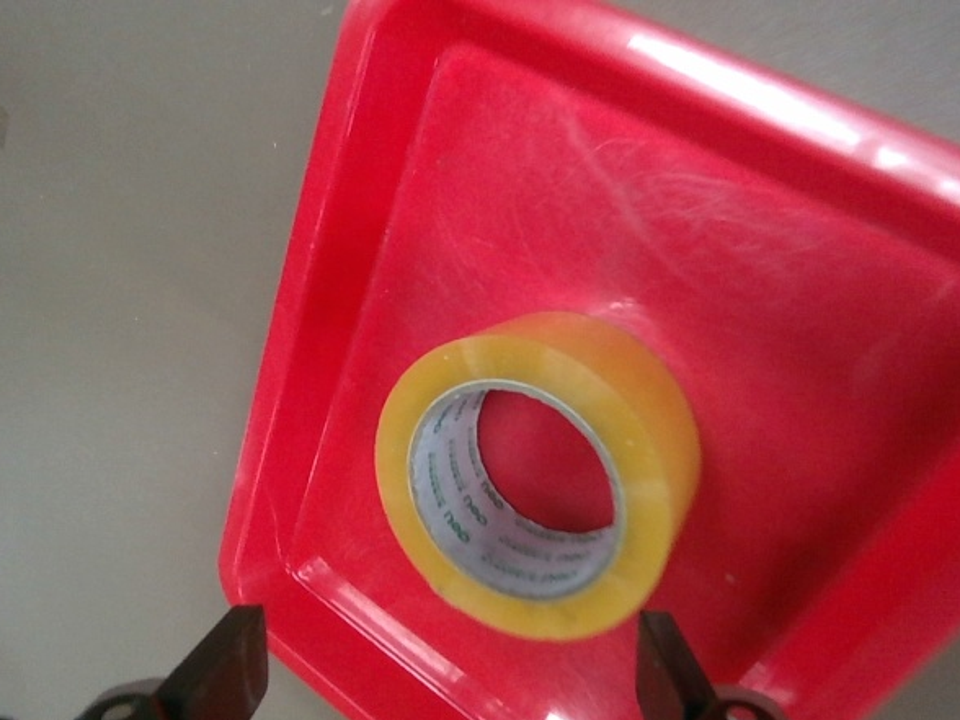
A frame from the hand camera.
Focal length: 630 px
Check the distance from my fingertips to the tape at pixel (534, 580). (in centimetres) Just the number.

7.6

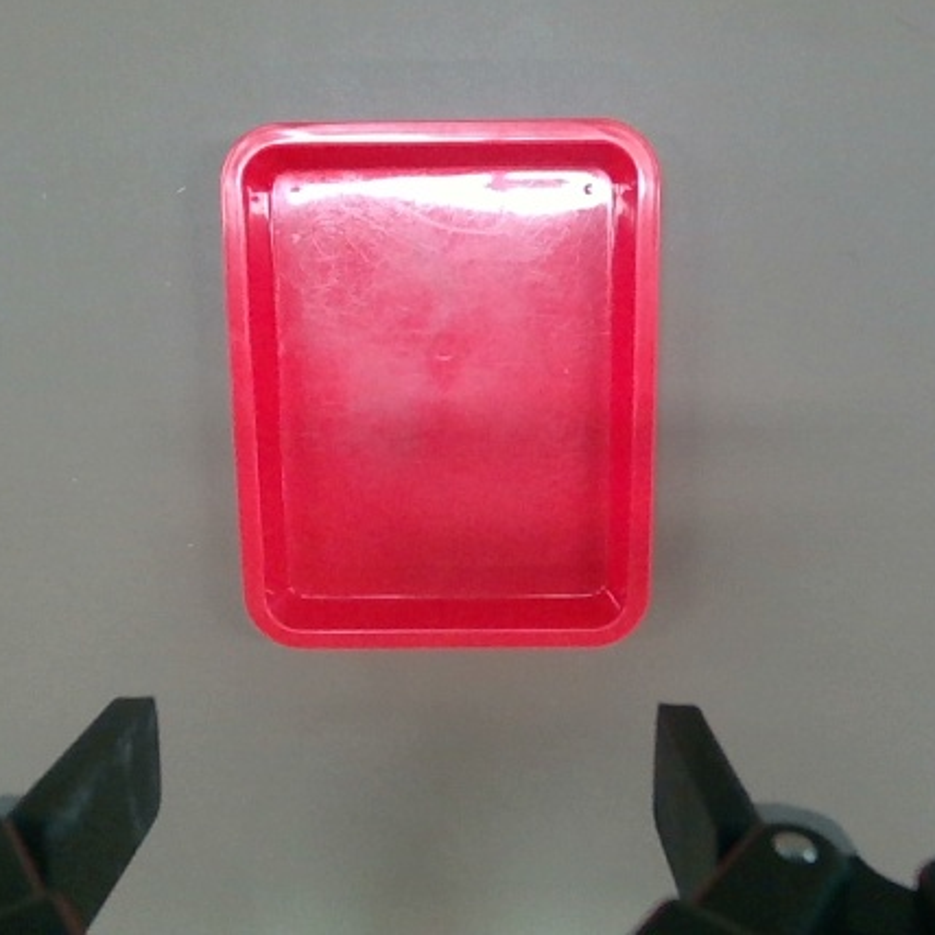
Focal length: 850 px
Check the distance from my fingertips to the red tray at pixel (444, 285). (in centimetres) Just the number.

40.6

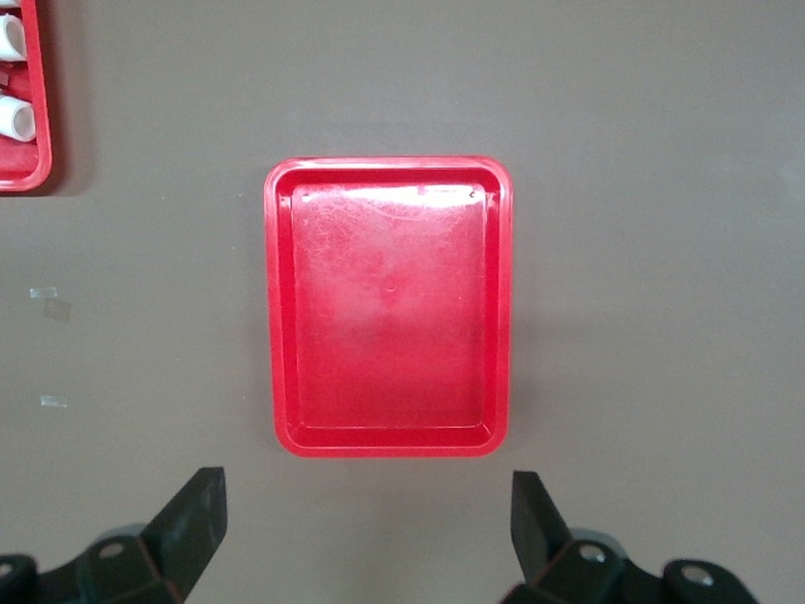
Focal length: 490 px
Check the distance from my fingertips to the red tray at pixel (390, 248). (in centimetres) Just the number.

40.5

